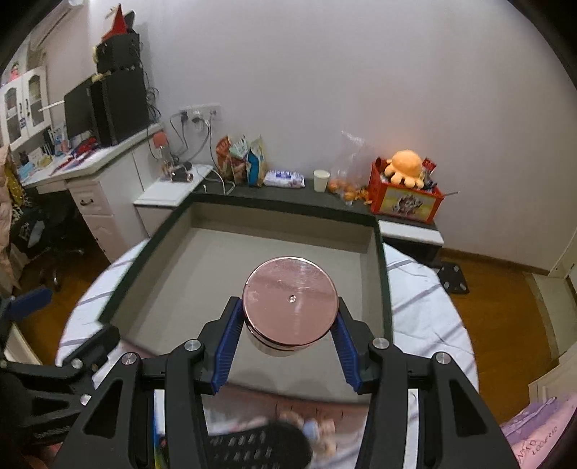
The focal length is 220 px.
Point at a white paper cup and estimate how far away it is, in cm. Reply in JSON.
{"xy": [321, 179], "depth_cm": 98.8}
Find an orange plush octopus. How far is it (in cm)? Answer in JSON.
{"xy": [404, 167], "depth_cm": 80.1}
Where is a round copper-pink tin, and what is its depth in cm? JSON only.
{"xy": [290, 301], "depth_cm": 9.6}
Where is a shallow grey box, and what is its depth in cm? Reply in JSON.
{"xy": [180, 260], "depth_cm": 29.1}
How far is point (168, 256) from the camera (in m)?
0.284
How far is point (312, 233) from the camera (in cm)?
32.1
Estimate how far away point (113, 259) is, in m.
1.043
